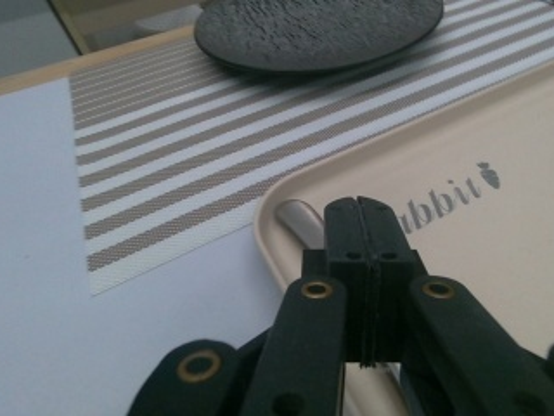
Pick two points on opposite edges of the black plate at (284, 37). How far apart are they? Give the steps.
Actual size ≈ 17.9 cm
Opposite edges: (194, 36), (425, 36)
Size in the image = 425 - 194 = 231 px
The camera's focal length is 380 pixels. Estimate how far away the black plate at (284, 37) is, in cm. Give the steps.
Distance from the camera = focal length * actual size / size in the image = 380 * 17.9 / 231 = 29.4 cm
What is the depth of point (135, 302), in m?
0.169
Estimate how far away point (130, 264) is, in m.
0.183
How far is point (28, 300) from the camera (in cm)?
17.4
